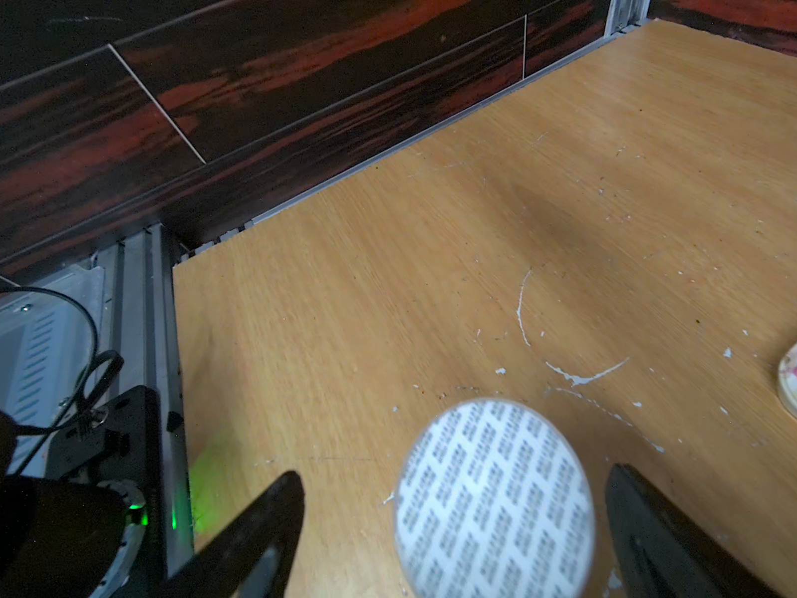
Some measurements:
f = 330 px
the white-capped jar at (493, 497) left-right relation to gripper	Right.
